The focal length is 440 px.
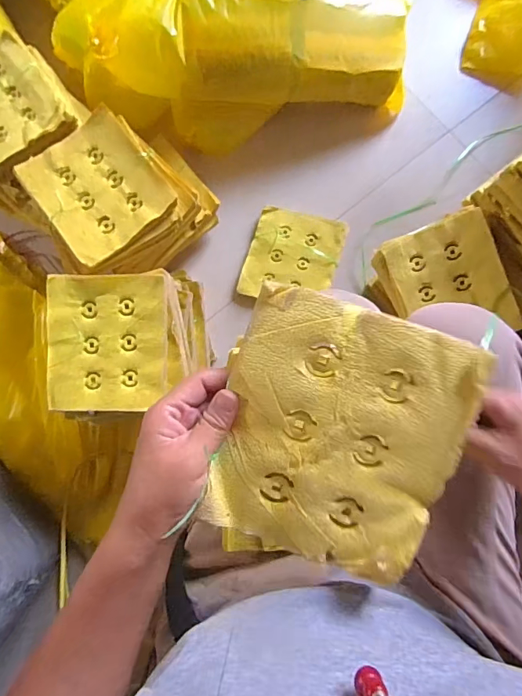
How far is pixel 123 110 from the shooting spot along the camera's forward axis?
87.5 centimetres

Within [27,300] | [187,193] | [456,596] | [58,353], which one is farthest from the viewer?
[27,300]

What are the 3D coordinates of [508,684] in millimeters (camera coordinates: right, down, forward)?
(145, 197, 257)

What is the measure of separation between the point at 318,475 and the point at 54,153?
2.091ft

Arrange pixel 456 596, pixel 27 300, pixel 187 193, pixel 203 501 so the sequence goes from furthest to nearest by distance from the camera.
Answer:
pixel 27 300, pixel 187 193, pixel 456 596, pixel 203 501

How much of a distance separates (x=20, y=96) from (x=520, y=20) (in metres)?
0.906

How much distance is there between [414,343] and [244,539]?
9.62 inches

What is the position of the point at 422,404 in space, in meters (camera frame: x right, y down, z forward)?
(0.112, 0.039, 0.304)

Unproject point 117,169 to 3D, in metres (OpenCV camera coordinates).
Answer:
(-0.219, -0.273, 0.671)

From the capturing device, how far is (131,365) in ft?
2.013

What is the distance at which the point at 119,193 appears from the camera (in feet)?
2.195

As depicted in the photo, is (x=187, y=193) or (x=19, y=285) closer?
(x=187, y=193)

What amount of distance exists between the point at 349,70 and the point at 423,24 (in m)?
0.279

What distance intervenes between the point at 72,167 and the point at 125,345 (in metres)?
0.300

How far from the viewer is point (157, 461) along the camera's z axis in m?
0.300

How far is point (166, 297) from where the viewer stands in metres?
0.609

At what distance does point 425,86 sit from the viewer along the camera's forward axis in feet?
2.943

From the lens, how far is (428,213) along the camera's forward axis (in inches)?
33.92

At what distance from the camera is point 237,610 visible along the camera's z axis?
31.3 cm

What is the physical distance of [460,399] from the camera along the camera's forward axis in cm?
30.0

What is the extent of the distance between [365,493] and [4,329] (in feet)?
2.699

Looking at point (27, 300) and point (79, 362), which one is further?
point (27, 300)

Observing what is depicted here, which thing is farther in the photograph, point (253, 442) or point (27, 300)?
point (27, 300)
